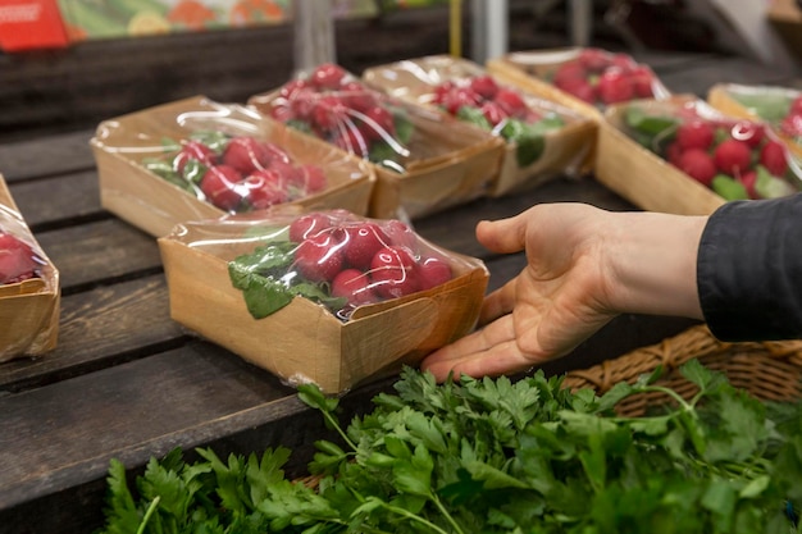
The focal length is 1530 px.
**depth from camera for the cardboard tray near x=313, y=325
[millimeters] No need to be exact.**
I'd estimate 849 mm.

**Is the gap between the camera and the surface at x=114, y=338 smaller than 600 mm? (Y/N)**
N.

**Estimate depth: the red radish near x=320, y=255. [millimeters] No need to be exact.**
Approximately 875 mm.

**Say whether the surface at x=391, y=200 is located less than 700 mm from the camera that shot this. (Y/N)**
N.

